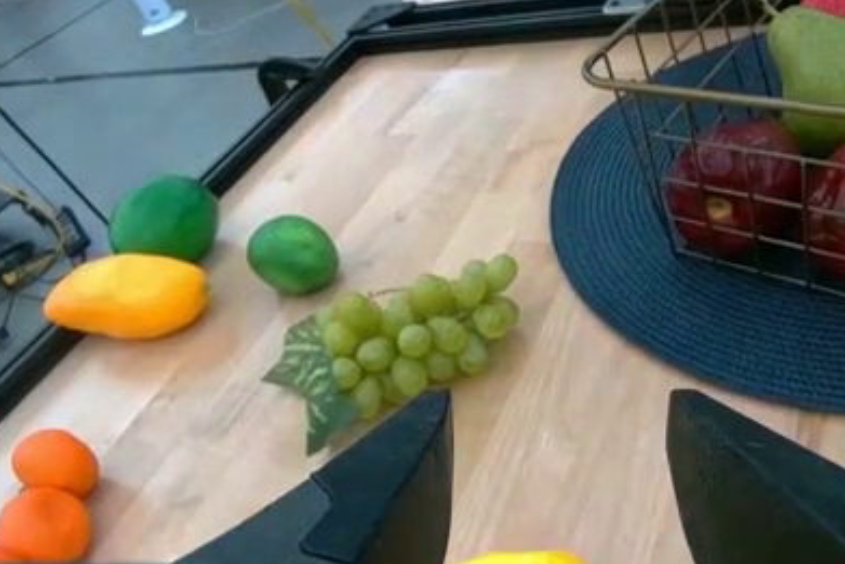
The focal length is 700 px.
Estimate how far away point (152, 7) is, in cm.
417.2
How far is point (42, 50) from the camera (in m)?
4.428
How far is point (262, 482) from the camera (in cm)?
37.0
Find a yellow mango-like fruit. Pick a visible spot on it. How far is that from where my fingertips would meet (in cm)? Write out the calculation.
Where the fingertips would meet: at (559, 428), depth ≈ 11.0 cm
Yellow mango-like fruit: at (128, 297), depth ≈ 46.3 cm
Ahead = object depth − fingertip depth = 46.3 − 11.0 = 35.3 cm
Right of the fingertips ≈ -25.3 cm
Down from the fingertips ≈ -2.5 cm
Total distance = √(ahead² + right² + down²) = √(35.3² + (-25.3)² + (-2.5)²) = 43.5 cm
